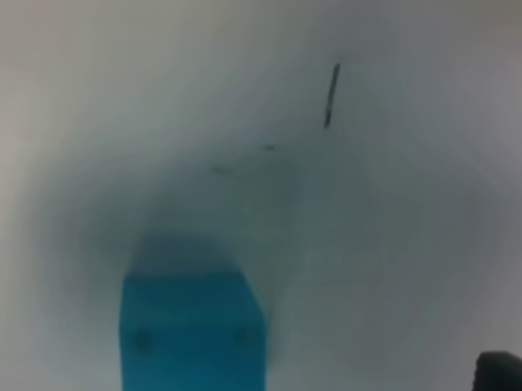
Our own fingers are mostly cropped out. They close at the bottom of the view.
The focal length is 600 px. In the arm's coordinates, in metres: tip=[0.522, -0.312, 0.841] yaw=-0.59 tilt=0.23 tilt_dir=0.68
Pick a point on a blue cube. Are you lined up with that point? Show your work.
Blue cube: pixel (192, 331)
Spot straight below the gripper: (201, 326)
Error right in the picture ≈ -0.002 m
Error up in the picture ≈ 0.000 m
Picture right, in the arm's axes = (cos(yaw), sin(yaw)) = (cos(-0.59), sin(-0.59)) = (0.831, -0.556)
Picture up, in the arm's axes = (-sin(yaw), cos(yaw)) = (0.556, 0.831)
Move = error right × picture right + error up × picture up = -0.002 × (0.831, -0.556) + 0.000 × (0.556, 0.831) = (-0.002, 0.001) m
Target = tip + move = (0.522, -0.312) + (-0.002, 0.001) = (0.520, -0.311) m
Distance to move = √((-0.002)² + 0.001²) = 0.002 m
Lined up (within 0.02 m)? 0.002 < 0.02, so yes
